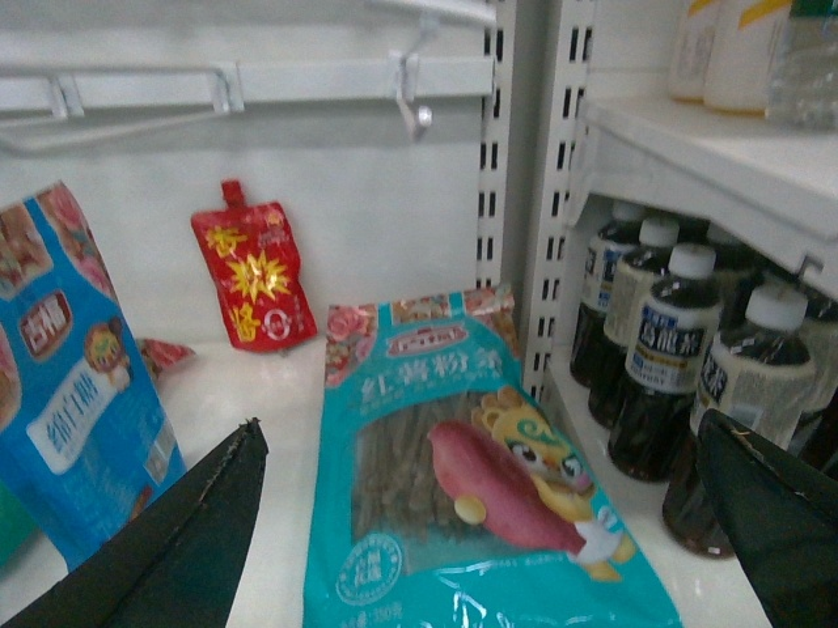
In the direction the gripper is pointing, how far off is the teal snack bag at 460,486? 16.4cm along the approach axis.
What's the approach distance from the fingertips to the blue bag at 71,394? Around 15.4cm to go.
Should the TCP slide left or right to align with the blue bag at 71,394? From what I can see, left.
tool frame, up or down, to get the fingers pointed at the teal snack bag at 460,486 It's down.
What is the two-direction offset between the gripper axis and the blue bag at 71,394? The gripper should go 20.3cm to the left and 10.6cm down.
